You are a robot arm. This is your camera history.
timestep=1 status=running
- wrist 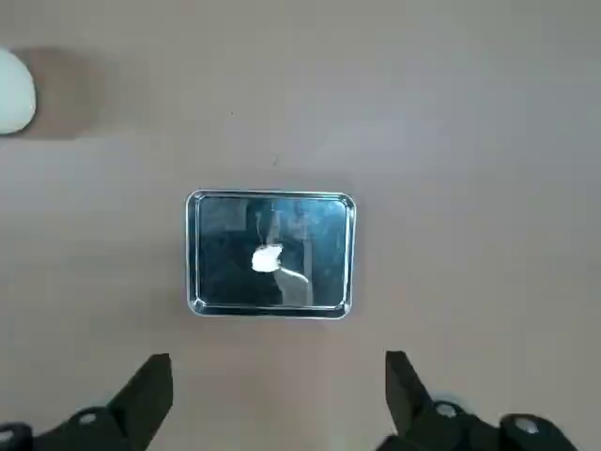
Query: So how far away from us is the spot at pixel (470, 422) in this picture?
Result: 89 mm
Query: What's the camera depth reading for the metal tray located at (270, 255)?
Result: 590 mm
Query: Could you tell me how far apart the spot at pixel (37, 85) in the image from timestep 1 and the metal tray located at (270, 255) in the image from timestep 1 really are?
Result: 450 mm
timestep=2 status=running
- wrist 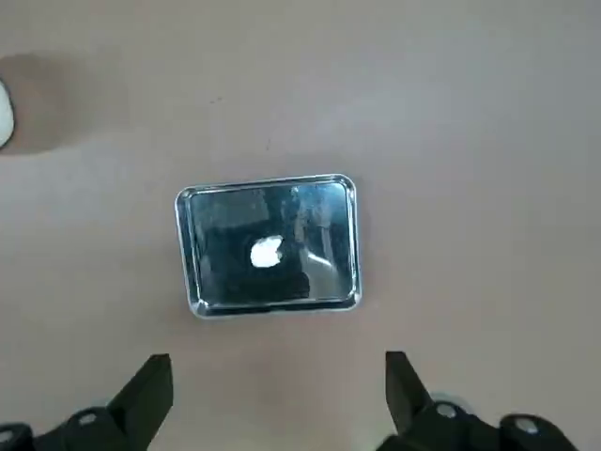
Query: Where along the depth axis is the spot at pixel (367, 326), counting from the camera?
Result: 568 mm
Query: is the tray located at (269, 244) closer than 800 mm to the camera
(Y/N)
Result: Y
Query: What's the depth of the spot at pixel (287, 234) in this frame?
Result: 548 mm
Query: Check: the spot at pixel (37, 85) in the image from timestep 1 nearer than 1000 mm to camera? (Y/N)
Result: Y
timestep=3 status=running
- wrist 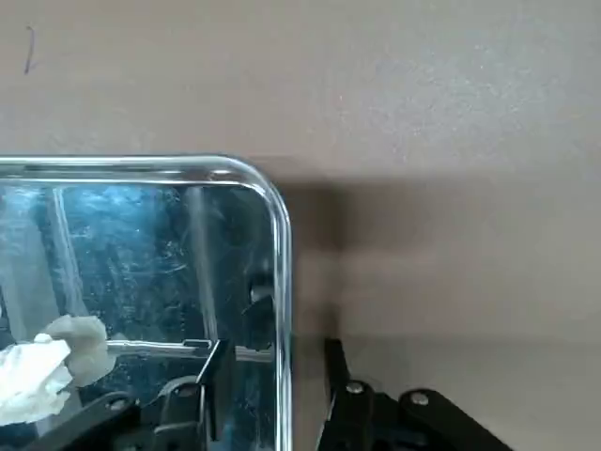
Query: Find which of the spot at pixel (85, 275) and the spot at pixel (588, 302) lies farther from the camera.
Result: The spot at pixel (85, 275)
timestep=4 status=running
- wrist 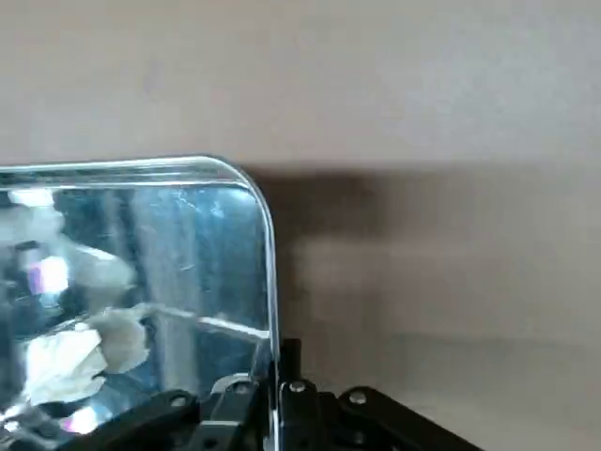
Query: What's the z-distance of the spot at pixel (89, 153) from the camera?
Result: 199 mm
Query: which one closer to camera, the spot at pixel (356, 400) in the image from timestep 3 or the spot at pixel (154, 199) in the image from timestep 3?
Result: The spot at pixel (356, 400) in the image from timestep 3
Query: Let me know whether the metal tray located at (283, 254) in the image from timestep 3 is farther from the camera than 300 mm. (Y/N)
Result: N
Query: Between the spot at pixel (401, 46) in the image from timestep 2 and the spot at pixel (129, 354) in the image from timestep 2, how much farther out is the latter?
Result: 99 mm
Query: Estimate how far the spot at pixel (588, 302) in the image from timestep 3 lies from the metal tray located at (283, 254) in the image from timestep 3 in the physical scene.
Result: 116 mm
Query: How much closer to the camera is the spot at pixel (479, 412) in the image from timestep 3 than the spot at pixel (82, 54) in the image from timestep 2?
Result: 379 mm
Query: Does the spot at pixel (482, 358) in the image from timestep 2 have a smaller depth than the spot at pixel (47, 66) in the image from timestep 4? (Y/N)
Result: N
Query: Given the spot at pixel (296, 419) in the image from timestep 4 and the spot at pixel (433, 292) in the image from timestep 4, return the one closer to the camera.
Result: The spot at pixel (296, 419) in the image from timestep 4
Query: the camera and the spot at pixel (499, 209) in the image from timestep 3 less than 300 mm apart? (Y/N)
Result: Y
